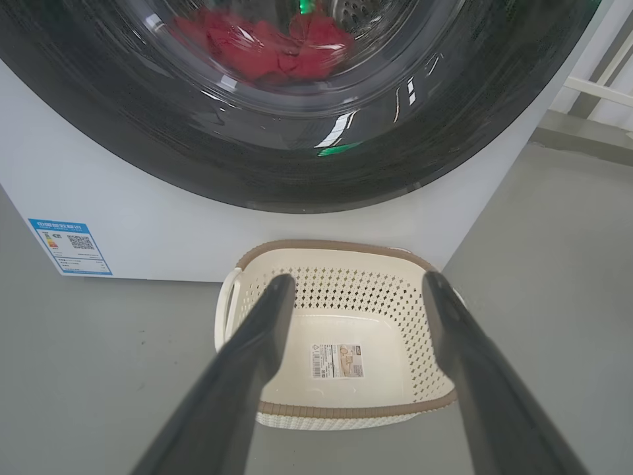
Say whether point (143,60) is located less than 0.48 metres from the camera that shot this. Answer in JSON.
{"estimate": true}
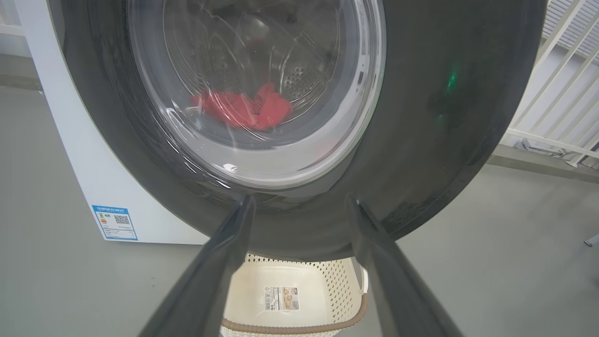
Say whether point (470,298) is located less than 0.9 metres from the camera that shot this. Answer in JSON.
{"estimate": true}
